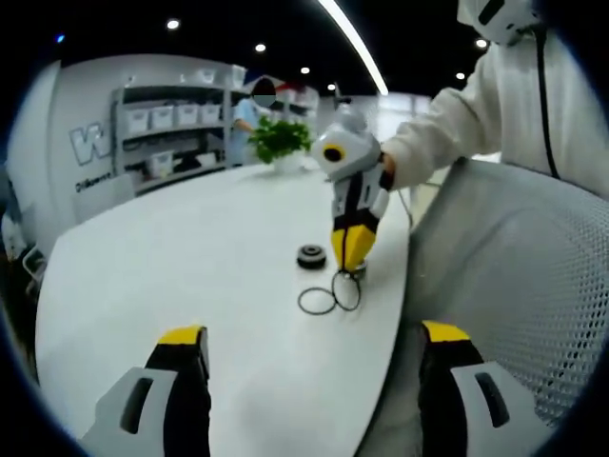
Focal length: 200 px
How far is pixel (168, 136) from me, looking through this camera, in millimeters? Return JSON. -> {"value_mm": 1960}
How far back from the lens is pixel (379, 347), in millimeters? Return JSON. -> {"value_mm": 162}
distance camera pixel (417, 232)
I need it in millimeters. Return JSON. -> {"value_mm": 386}
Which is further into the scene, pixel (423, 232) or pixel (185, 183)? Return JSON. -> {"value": "pixel (185, 183)"}
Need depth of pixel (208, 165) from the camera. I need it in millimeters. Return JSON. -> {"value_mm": 2363}
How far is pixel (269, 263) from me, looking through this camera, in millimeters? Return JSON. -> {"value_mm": 293}
